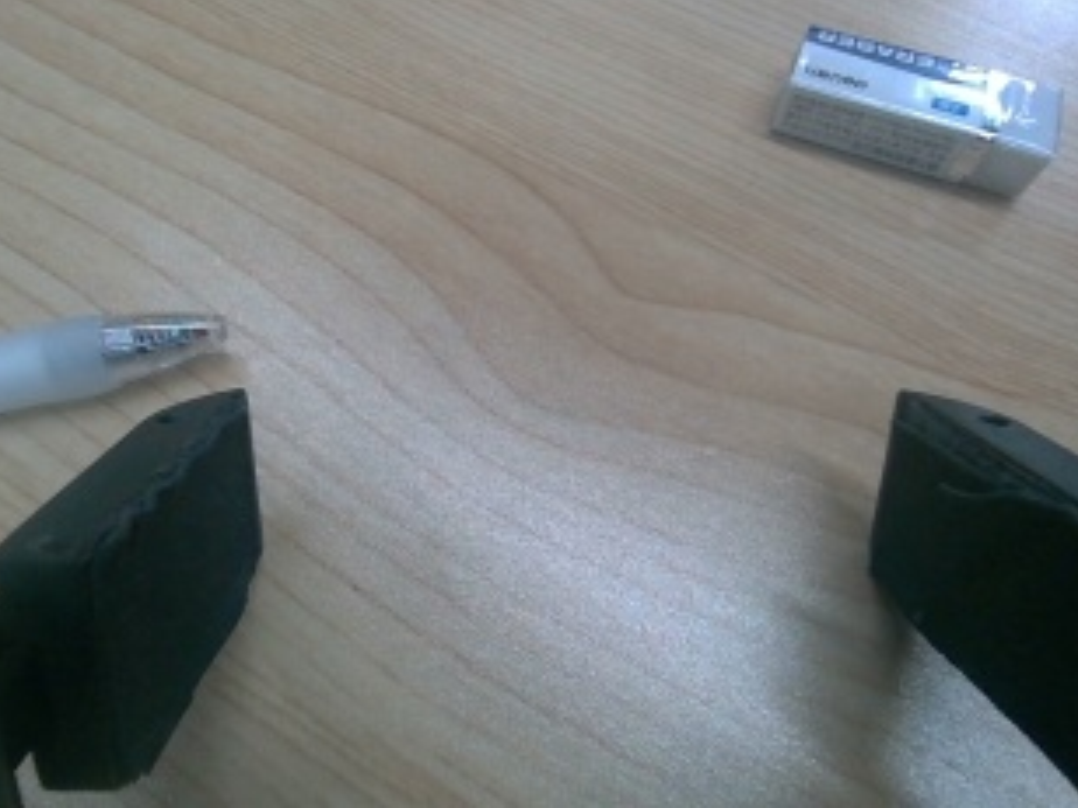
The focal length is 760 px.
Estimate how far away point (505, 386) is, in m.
0.114
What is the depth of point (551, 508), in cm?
10.5
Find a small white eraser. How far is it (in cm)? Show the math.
Pixel: (957, 120)
Edge pixels: (790, 79), (1055, 146)
Size in the image = √((1055 - 790)² + (146 - 79)²) = 273 px
True size ≈ 4.3 cm
Distance from the camera = focal length · true size / size in the image = 760 · 4.3 / 273 = 12.0 cm
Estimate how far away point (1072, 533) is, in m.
0.062
